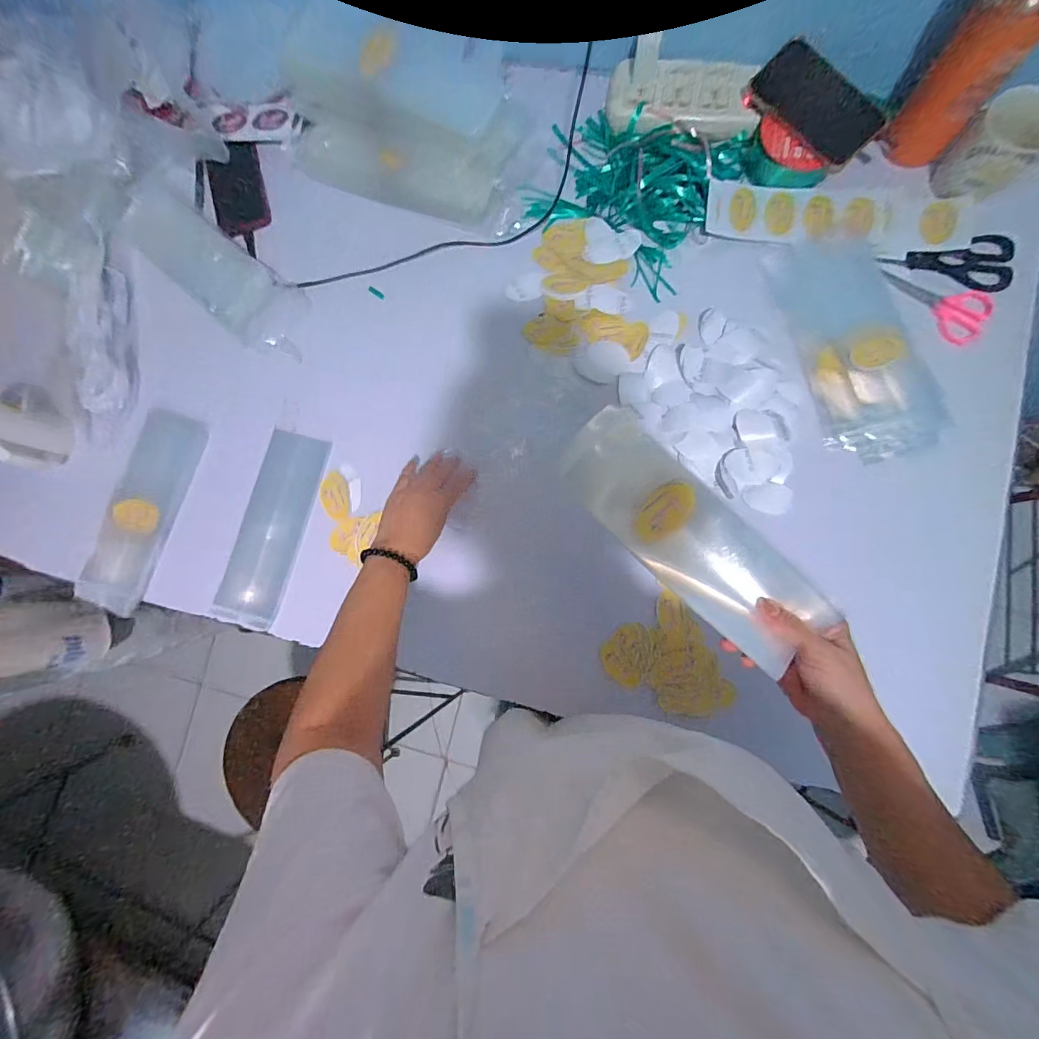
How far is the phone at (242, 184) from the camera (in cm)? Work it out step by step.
Opposite edges: (227, 143), (247, 235)
Actual span across the line of sight: about 14.4 cm
Span in the image = sqrt((247 - 227)^2 + (235 - 143)^2) = 94 px
Focal length: about 440 px
Depth = focal length * actual span / span in the image = 440 * 14.4 / 94 = 67.4 cm
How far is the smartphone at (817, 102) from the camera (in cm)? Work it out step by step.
Opposite edges: (767, 61), (864, 147)
Actual span across the line of sight: about 16.6 cm
Span in the image = sqrt((864 - 767)^2 + (147 - 61)^2) = 130 px
Depth = focal length * actual span / span in the image = 440 * 16.6 / 130 = 56.2 cm
